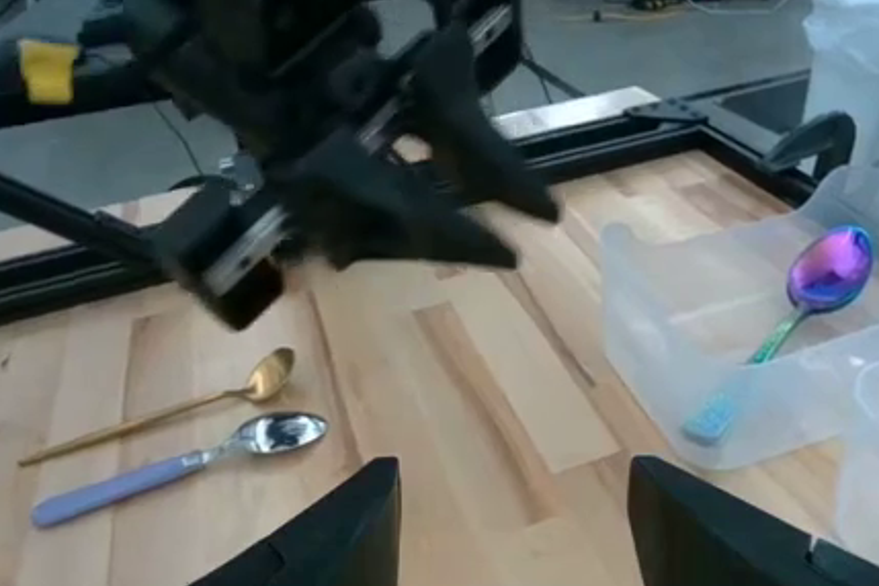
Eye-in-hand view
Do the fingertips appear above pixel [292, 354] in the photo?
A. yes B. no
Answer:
B
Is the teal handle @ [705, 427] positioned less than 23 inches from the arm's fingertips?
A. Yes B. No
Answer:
A
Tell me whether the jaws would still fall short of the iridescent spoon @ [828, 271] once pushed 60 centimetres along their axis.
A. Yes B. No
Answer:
B
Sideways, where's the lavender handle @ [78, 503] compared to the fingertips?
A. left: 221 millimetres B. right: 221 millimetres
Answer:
A
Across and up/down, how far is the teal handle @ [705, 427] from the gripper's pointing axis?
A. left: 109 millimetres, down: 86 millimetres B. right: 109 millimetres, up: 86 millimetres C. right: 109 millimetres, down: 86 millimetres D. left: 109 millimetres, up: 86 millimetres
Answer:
C
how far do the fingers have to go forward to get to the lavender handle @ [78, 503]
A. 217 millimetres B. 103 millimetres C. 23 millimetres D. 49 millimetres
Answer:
A
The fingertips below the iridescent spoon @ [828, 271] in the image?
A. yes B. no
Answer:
A
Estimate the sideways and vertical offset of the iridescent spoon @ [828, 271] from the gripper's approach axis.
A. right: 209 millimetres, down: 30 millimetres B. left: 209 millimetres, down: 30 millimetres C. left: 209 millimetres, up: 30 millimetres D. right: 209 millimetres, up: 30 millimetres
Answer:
A
